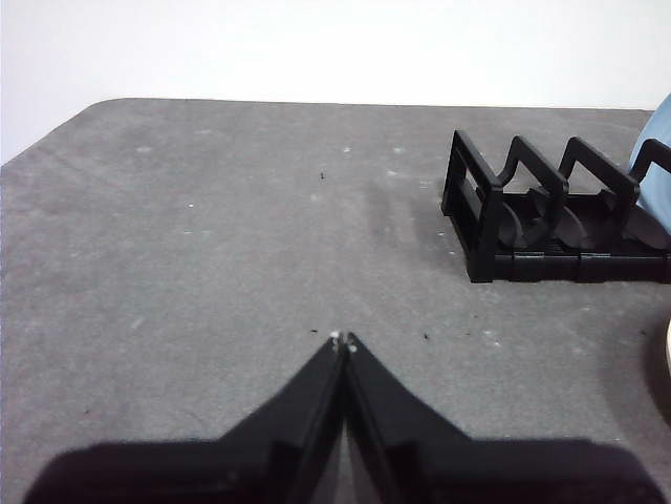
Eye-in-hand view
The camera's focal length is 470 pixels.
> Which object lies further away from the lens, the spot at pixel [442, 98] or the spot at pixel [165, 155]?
spot at pixel [442, 98]
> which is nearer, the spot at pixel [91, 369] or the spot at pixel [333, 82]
spot at pixel [91, 369]
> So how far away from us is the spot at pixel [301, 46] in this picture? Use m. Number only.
0.712
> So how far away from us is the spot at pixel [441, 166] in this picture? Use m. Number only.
0.545
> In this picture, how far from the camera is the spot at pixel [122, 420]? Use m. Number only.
0.247
